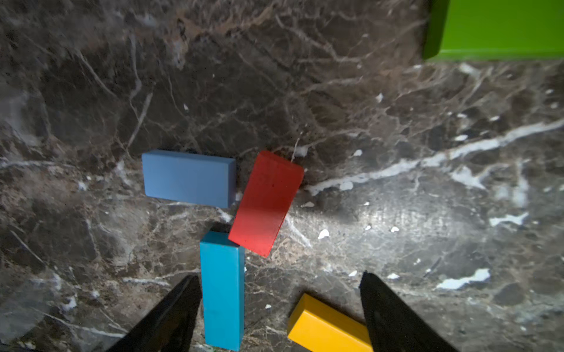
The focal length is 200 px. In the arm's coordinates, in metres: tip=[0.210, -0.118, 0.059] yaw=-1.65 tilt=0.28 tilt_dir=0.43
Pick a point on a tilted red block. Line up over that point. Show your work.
Tilted red block: at (266, 202)
Spot straight below the gripper: (286, 230)
Error right in the image ≈ -0.011 m
Error up in the image ≈ 0.025 m
Image right, in the arm's axes = (cos(yaw), sin(yaw)) = (cos(-1.65), sin(-1.65)) = (-0.079, -0.997)
Image up, in the arm's axes = (-sin(yaw), cos(yaw)) = (0.997, -0.079)
Move = error right × image right + error up × image up = -0.011 × (-0.079, -0.997) + 0.025 × (0.997, -0.079) = (0.026, 0.009) m
Goal = tip + move = (0.210, -0.118) + (0.026, 0.009) = (0.236, -0.109) m
Distance to move = √(0.026² + 0.009²) = 0.028 m
Lined up before moving (within 0.02 m)? 0.028 ≥ 0.02, so no
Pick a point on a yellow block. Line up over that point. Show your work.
Yellow block: at (328, 329)
Spot straight below the gripper: (286, 230)
Error right in the image ≈ 0.031 m
Error up in the image ≈ -0.064 m
Image right, in the arm's axes = (cos(yaw), sin(yaw)) = (cos(-1.65), sin(-1.65)) = (-0.079, -0.997)
Image up, in the arm's axes = (-sin(yaw), cos(yaw)) = (0.997, -0.079)
Move = error right × image right + error up × image up = 0.031 × (-0.079, -0.997) + (-0.064) × (0.997, -0.079) = (-0.066, -0.026) m
Goal = tip + move = (0.210, -0.118) + (-0.066, -0.026) = (0.144, -0.144) m
Distance to move = √((-0.066)² + (-0.026)²) = 0.071 m
Lined up before moving (within 0.02 m)? 0.071 ≥ 0.02, so no
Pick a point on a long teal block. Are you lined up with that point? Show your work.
Long teal block: at (223, 289)
Spot straight below the gripper: (286, 230)
Error right in the image ≈ -0.046 m
Error up in the image ≈ -0.043 m
Image right, in the arm's axes = (cos(yaw), sin(yaw)) = (cos(-1.65), sin(-1.65)) = (-0.079, -0.997)
Image up, in the arm's axes = (-sin(yaw), cos(yaw)) = (0.997, -0.079)
Move = error right × image right + error up × image up = -0.046 × (-0.079, -0.997) + (-0.043) × (0.997, -0.079) = (-0.039, 0.049) m
Goal = tip + move = (0.210, -0.118) + (-0.039, 0.049) = (0.171, -0.069) m
Distance to move = √((-0.039)² + 0.049²) = 0.063 m
Lined up (within 0.02 m)? 0.063 ≥ 0.02, so no
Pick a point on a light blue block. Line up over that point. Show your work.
Light blue block: at (187, 178)
Spot straight below the gripper: (286, 230)
Error right in the image ≈ -0.063 m
Error up in the image ≈ 0.038 m
Image right, in the arm's axes = (cos(yaw), sin(yaw)) = (cos(-1.65), sin(-1.65)) = (-0.079, -0.997)
Image up, in the arm's axes = (-sin(yaw), cos(yaw)) = (0.997, -0.079)
Move = error right × image right + error up × image up = -0.063 × (-0.079, -0.997) + 0.038 × (0.997, -0.079) = (0.043, 0.060) m
Goal = tip + move = (0.210, -0.118) + (0.043, 0.060) = (0.253, -0.058) m
Distance to move = √(0.043² + 0.060²) = 0.074 m
Lined up before moving (within 0.02 m)? 0.074 ≥ 0.02, so no
